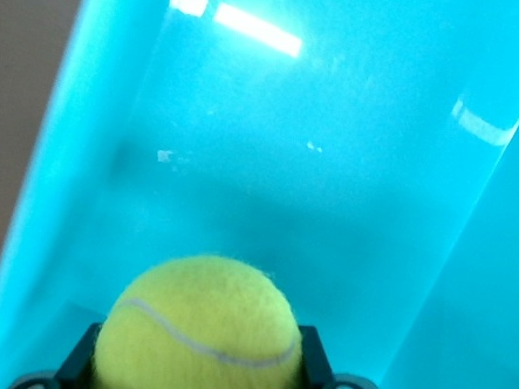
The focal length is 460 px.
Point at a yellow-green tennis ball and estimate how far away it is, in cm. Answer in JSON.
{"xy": [198, 347], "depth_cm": 12.6}
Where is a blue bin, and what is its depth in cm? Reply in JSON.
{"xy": [346, 97], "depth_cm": 26.6}
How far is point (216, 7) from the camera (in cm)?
25.1
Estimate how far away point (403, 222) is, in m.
0.284
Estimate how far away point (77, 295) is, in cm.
28.6
